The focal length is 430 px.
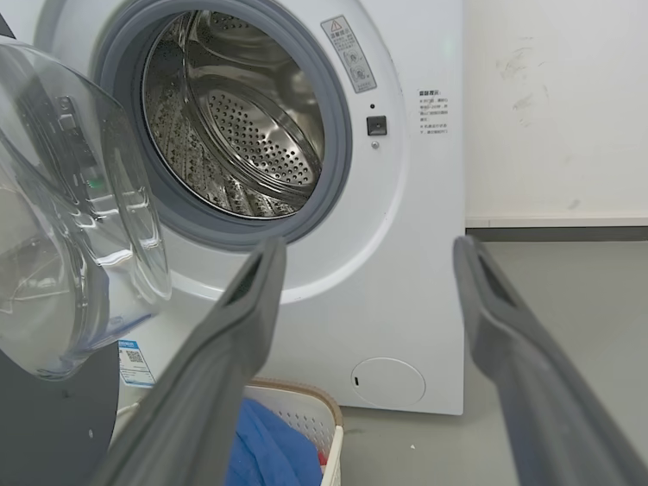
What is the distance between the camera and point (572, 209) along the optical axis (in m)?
1.018

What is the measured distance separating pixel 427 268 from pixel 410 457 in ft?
1.015

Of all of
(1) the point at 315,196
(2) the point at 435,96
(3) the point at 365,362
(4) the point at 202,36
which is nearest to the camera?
(2) the point at 435,96

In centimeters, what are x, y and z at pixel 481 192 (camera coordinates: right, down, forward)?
(40.1, -13.2, 106.0)

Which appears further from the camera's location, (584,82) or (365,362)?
(584,82)

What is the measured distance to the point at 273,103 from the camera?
0.877m

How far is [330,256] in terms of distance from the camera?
22.67 inches

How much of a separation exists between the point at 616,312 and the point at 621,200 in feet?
1.049

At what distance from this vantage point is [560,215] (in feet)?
3.391

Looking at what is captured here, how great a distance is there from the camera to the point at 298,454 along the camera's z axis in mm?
570

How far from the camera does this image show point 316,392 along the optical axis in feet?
1.905

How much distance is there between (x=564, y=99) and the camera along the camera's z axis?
0.906m

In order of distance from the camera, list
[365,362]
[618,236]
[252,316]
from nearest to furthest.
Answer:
[252,316] < [365,362] < [618,236]

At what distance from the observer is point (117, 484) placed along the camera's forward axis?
0.059m

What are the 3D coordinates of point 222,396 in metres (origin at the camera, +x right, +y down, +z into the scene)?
(-0.017, 0.026, 0.076)

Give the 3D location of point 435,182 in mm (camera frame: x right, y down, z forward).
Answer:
(124, -69, 469)

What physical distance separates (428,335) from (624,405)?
14.22 inches

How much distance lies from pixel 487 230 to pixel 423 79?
2.517 feet

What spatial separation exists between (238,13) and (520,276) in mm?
817

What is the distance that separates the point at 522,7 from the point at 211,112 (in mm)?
697

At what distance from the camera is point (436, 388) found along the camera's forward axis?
0.631m

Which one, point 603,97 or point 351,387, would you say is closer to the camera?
point 351,387

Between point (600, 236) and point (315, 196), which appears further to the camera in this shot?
point (600, 236)
